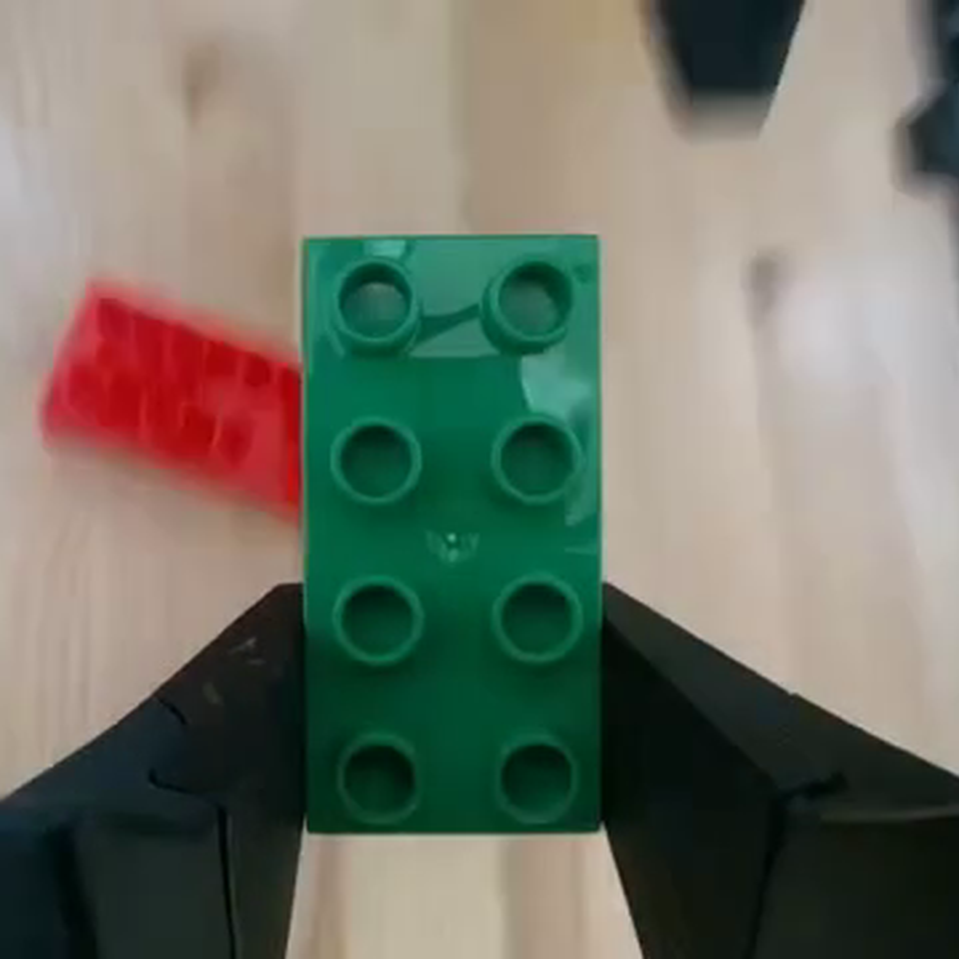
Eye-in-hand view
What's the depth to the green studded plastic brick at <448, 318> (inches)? 3.4 inches
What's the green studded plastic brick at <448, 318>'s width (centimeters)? 3.0 centimeters
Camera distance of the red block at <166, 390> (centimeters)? 17.4 centimeters
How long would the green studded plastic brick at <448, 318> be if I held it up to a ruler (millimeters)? 59 millimeters
